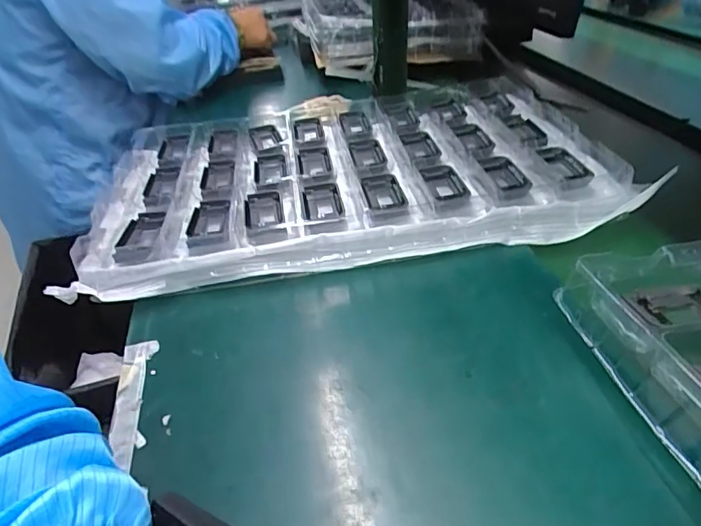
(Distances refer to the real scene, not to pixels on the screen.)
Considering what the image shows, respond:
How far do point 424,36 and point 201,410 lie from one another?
0.60 metres

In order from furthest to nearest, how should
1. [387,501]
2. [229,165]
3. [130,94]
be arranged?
[130,94] > [229,165] > [387,501]

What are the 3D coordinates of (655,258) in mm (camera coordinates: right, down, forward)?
(214, -3, 348)

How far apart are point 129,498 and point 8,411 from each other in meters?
0.07

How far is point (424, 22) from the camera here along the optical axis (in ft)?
2.26

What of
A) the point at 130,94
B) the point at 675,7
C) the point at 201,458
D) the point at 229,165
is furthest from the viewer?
the point at 675,7

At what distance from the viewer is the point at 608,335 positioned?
0.31 meters

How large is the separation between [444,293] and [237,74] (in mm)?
511

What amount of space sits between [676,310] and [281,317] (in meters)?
0.29

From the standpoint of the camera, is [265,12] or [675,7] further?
[675,7]

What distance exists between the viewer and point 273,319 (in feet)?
1.35

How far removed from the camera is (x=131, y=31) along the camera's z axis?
610mm

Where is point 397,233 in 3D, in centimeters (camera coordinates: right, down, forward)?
(4.2, -2.6, 44.1)

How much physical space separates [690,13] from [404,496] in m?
1.15

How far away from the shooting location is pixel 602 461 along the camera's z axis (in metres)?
0.29

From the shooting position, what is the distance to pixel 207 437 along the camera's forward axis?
325 mm

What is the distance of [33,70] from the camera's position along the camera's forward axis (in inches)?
26.04

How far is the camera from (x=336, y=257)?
0.44 meters

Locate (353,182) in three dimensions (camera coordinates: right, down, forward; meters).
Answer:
(0.003, -0.080, 0.497)

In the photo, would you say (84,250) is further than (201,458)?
Yes

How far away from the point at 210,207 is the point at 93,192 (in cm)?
41.8

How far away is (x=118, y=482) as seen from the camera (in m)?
0.23

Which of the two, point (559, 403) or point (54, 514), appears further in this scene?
point (559, 403)
